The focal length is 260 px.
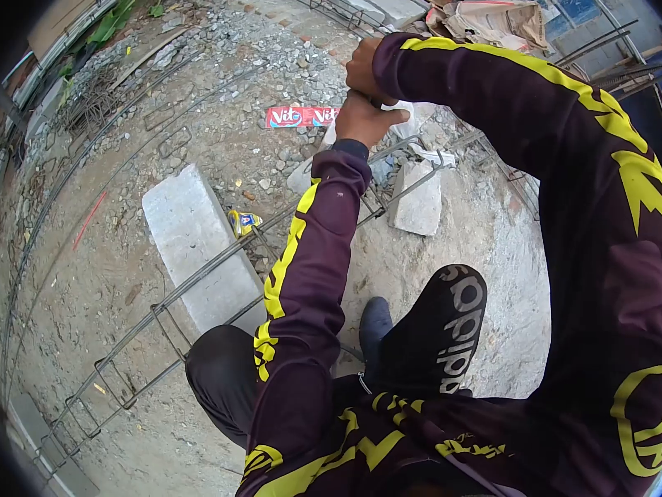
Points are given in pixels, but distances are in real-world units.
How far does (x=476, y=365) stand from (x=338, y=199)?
88.1 cm

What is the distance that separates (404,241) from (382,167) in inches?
9.24

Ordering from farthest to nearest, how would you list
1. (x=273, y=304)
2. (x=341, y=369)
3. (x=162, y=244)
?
(x=341, y=369) → (x=162, y=244) → (x=273, y=304)

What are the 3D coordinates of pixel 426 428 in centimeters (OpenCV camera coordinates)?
(8.2, 16.0, 17.4)

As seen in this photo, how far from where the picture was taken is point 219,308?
43.2 centimetres

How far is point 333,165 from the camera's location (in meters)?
0.283

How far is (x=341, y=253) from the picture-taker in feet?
0.969

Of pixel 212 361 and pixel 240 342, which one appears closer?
pixel 212 361

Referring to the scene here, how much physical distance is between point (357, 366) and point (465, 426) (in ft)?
1.722

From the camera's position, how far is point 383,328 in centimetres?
67.6

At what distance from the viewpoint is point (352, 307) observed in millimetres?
679

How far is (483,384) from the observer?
2.491 ft

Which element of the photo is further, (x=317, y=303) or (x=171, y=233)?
(x=171, y=233)

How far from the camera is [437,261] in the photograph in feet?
2.441

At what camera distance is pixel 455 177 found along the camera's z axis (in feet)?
2.495

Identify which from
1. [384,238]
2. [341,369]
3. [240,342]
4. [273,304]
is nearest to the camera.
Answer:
[273,304]

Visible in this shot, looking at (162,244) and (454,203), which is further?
(454,203)

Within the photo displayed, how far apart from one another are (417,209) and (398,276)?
0.204m

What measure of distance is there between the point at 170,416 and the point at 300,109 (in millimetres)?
1020

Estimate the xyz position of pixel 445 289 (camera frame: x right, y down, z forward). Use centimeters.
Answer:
(18.0, 6.4, 37.0)

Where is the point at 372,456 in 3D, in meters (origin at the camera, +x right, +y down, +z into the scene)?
(0.032, 0.181, 0.164)

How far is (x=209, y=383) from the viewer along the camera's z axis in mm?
277

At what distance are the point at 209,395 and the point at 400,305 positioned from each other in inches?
23.06
